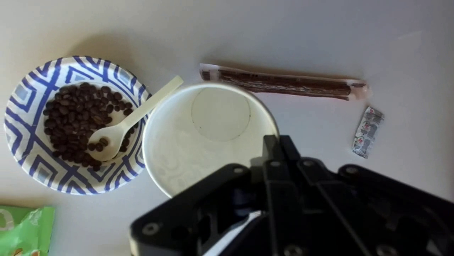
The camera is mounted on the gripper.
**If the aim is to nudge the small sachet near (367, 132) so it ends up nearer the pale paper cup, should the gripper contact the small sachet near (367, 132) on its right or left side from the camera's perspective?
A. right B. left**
A.

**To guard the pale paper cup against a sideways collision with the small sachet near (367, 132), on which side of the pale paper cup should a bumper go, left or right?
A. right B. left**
A.

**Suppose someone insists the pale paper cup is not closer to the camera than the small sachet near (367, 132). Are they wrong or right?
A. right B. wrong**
B.

